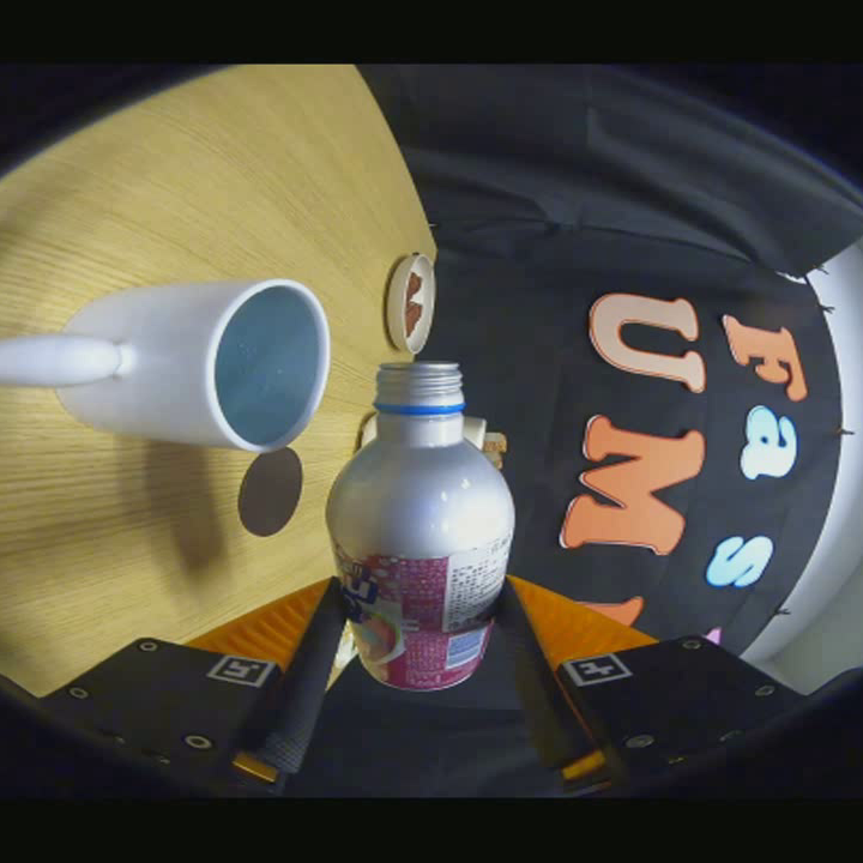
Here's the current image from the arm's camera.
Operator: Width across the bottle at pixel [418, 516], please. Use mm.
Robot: About 59 millimeters
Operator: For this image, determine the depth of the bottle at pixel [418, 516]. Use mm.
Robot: About 105 millimeters
